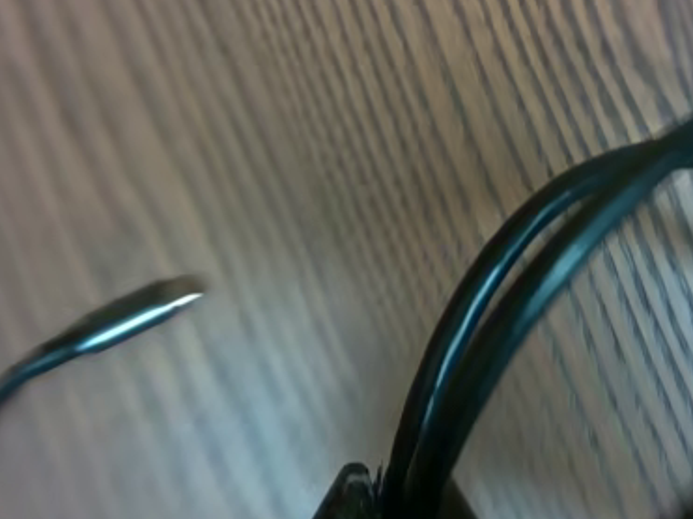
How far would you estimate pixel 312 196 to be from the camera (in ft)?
0.517

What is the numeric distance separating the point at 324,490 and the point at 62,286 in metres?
0.087

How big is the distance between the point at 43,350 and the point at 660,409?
16.1 cm

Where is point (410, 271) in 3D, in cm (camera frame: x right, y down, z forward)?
(1.7, 0.3, 15.4)

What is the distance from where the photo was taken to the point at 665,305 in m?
0.144

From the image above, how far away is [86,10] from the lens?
16.6 cm

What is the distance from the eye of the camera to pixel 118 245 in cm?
16.5

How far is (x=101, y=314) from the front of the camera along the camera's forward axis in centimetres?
16.5

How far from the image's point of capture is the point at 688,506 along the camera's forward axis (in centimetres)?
14.4

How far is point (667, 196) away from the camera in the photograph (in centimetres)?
14.4

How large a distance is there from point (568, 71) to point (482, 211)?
0.041 metres

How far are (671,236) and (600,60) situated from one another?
0.048 m

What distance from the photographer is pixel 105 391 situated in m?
0.165

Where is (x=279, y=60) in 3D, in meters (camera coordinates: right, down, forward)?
(-0.017, -0.051, 0.159)
